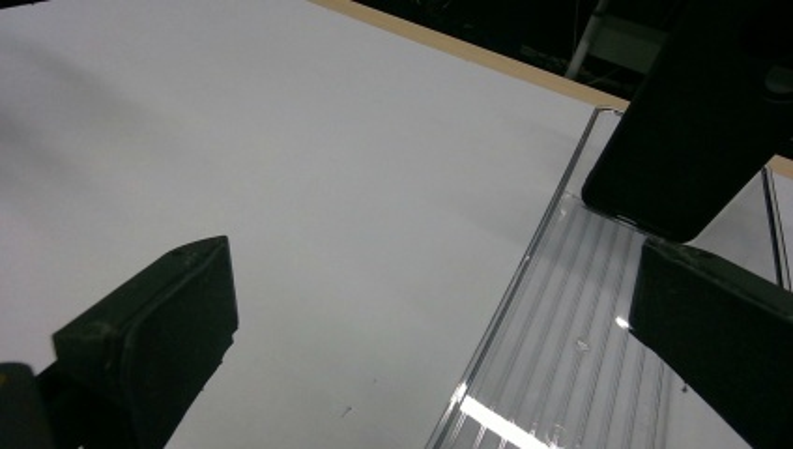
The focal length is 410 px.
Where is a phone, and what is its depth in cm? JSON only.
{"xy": [692, 141], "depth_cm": 23.7}
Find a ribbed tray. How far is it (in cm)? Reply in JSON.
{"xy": [562, 356], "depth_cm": 21.5}
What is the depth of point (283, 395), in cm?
18.8
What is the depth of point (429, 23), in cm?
183.5
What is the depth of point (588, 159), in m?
0.344
